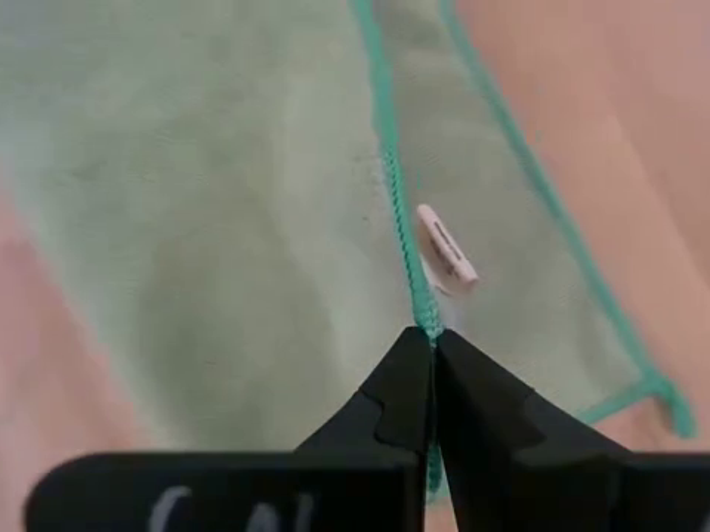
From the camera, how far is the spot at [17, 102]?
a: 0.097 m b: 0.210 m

b

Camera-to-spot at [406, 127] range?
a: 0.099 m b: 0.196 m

b

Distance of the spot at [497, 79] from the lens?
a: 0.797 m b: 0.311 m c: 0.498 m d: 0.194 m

d

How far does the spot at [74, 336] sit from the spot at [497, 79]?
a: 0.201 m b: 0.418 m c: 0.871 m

a

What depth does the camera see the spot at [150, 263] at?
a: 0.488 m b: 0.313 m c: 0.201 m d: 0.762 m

c

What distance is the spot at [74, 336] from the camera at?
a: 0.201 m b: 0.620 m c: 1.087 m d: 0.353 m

a

